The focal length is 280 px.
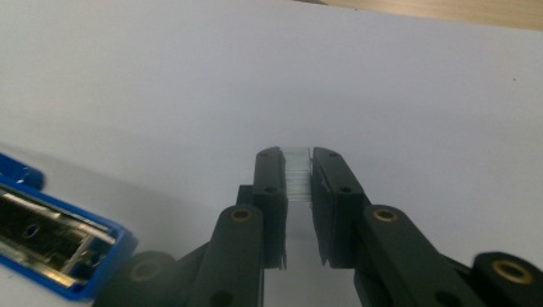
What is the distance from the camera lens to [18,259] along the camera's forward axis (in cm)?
9.0

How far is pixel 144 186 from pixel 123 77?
90mm

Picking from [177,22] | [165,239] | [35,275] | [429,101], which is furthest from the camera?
[177,22]

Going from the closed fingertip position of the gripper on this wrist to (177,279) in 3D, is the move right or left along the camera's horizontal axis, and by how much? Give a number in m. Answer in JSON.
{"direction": "left", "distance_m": 0.028}

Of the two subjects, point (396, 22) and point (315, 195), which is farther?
point (396, 22)

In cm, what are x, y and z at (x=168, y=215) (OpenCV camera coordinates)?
(-4.9, 3.0, 13.2)

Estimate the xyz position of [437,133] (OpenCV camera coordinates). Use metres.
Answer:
(0.089, -0.010, 0.147)

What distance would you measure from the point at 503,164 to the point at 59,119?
248 millimetres

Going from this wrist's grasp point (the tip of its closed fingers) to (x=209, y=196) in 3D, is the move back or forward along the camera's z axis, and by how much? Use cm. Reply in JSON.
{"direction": "forward", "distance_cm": 2.4}

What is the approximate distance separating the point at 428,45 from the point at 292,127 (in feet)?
0.374

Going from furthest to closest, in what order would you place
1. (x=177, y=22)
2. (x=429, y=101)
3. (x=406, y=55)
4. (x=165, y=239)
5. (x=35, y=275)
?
(x=177, y=22), (x=406, y=55), (x=429, y=101), (x=165, y=239), (x=35, y=275)

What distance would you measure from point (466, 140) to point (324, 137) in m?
0.073

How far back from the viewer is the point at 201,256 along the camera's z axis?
0.064 meters

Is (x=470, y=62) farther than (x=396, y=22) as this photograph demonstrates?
No

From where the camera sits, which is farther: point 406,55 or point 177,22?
point 177,22

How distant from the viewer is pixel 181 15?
8.78 inches

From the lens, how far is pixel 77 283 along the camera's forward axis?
85mm

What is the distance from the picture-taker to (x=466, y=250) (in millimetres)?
115

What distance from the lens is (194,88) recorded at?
0.583 ft

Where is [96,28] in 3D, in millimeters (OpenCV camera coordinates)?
(-139, -100, 221)

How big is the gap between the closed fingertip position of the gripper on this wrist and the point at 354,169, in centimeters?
4.2

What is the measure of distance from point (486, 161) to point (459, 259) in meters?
0.054

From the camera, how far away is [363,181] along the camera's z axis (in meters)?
0.135

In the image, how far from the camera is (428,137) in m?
0.146

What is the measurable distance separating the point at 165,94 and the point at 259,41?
0.076m

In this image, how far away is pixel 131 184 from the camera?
142 millimetres

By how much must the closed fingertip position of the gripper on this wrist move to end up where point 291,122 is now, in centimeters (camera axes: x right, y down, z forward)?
(0.3, -2.4, 4.5)
